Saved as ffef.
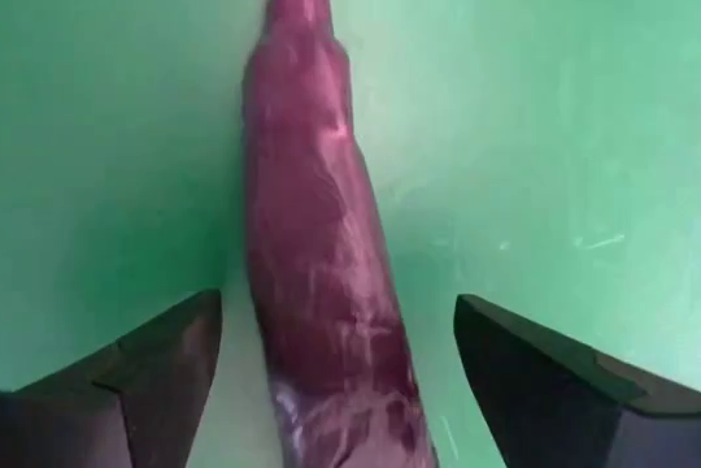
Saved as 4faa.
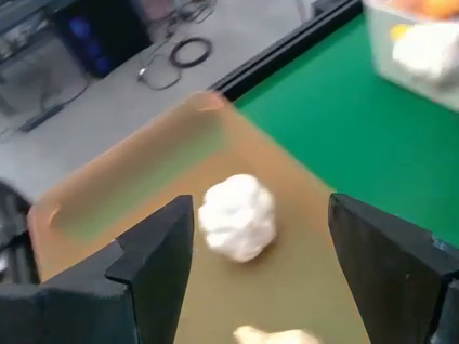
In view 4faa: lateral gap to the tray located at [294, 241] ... 4 cm to the right
